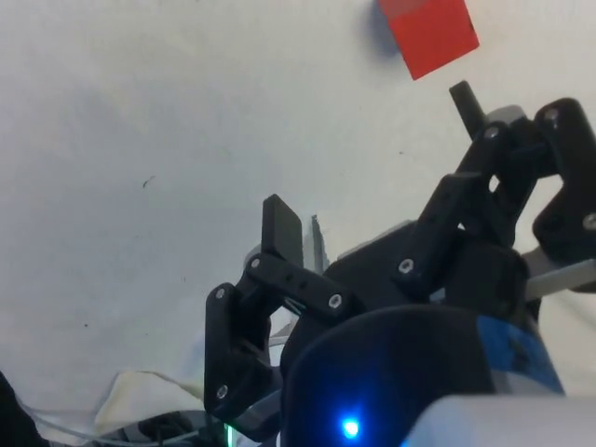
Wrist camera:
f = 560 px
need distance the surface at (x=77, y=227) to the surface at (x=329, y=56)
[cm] about 28.4 cm
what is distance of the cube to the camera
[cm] about 37.3 cm
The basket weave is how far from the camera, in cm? I can't spot any basket weave.
